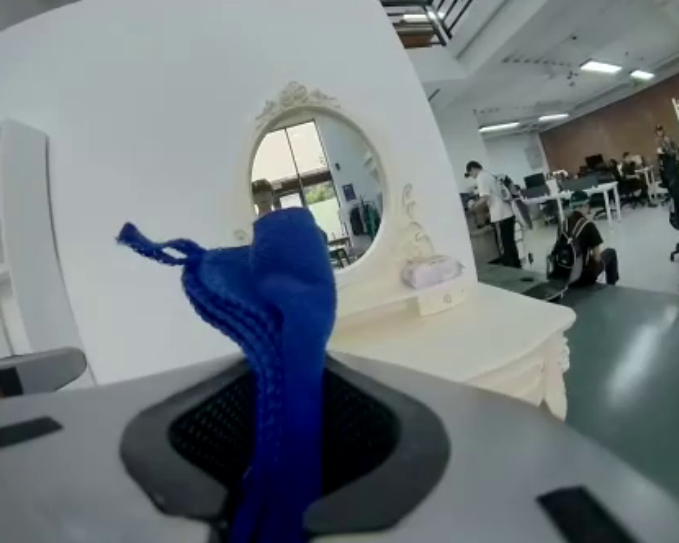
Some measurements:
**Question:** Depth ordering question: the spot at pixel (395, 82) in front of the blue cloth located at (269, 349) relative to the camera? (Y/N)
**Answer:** N.

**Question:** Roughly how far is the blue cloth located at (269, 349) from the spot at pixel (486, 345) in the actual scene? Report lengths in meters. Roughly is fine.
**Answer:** Around 0.59 meters, point to point.

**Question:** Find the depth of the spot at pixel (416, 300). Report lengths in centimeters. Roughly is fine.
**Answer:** Roughly 77 centimeters.

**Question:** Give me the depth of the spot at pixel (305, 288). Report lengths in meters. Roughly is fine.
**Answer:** 0.09 meters.

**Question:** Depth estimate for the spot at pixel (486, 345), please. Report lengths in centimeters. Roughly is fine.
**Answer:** It's roughly 54 centimeters from the lens.

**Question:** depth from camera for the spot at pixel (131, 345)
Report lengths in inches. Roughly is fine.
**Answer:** About 29 inches from the camera.

